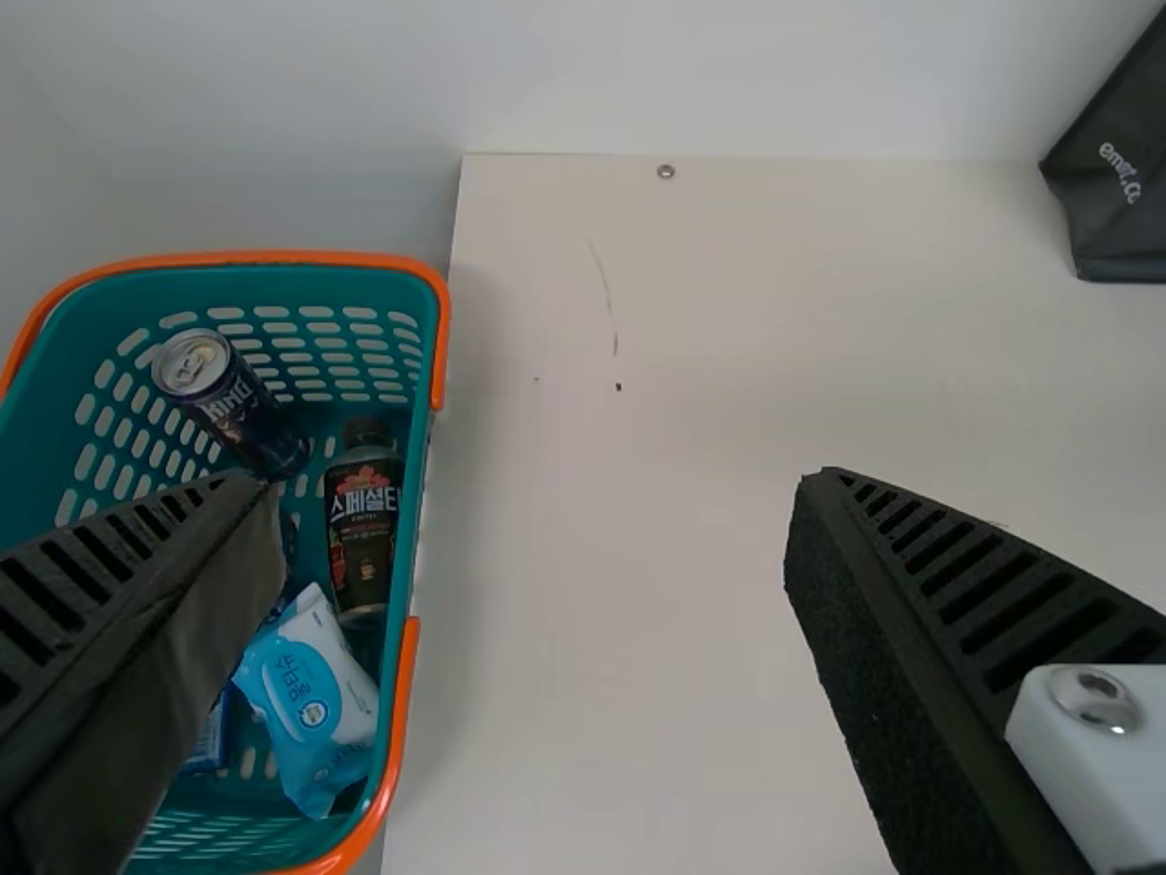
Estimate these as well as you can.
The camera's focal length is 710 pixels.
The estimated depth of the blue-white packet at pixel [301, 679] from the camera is 49 centimeters.
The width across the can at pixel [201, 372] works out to 5 centimeters.
